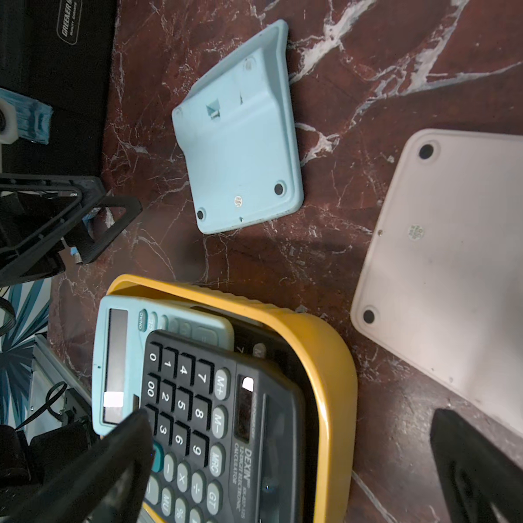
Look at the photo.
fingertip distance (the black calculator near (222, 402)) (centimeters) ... 10.0
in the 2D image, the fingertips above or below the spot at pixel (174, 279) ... below
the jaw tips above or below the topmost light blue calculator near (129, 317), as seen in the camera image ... below
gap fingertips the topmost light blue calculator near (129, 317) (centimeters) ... 21.8
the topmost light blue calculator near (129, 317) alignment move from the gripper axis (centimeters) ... left: 14.4 and down: 7.3
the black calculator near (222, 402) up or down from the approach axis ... down
